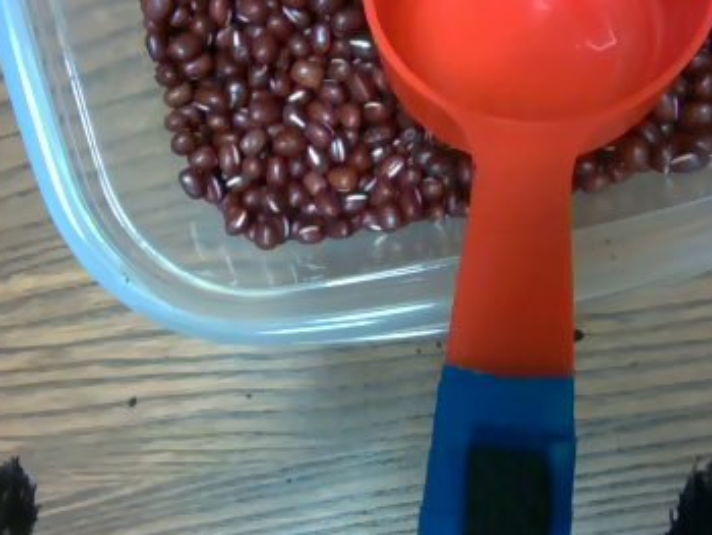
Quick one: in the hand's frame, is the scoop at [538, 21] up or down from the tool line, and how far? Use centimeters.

up: 6.0 centimeters

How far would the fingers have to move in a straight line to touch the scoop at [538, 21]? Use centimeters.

10.3 centimeters

